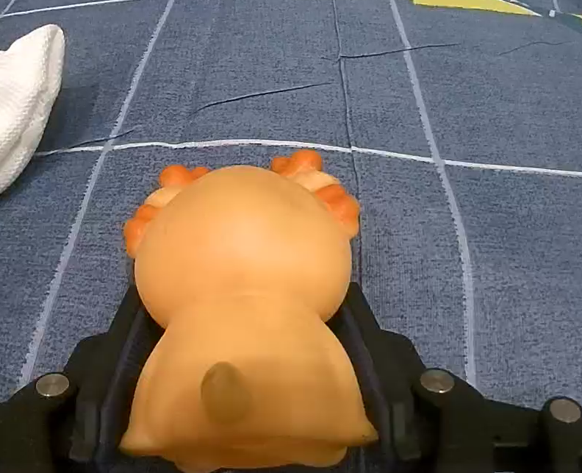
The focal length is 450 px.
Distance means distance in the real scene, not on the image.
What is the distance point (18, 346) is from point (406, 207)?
0.421 ft

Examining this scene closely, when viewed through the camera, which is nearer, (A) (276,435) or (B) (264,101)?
(A) (276,435)

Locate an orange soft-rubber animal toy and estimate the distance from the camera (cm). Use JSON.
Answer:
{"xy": [245, 271], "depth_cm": 9.0}

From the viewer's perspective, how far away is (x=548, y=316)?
12.3cm

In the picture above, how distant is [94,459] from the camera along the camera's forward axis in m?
0.064

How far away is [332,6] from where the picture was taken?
0.688ft

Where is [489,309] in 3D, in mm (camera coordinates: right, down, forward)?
(60, 23, 126)

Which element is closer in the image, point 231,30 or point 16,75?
point 16,75

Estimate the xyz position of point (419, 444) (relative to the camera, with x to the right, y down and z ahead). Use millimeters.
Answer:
(23, 37, 71)

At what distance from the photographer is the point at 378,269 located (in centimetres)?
13.3

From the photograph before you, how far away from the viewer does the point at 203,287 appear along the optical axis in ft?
0.295

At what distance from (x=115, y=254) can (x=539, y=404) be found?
134mm

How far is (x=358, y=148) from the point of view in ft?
0.519

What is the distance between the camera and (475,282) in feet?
0.428

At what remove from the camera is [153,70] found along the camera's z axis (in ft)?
0.592

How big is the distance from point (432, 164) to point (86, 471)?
14.0cm

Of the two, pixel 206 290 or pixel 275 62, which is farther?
pixel 275 62

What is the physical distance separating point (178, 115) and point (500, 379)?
144 mm
